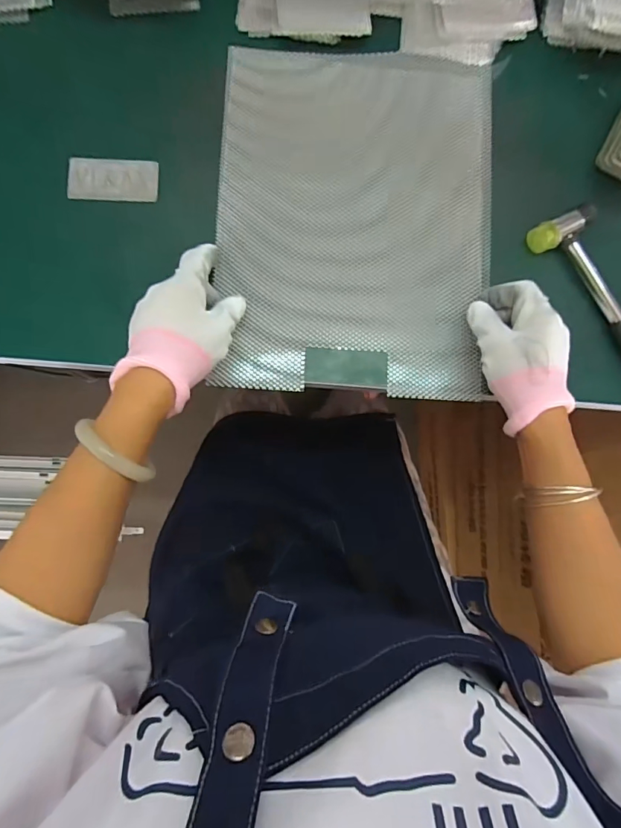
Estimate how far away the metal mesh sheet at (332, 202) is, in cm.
41.5
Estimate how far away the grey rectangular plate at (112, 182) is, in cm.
40.9
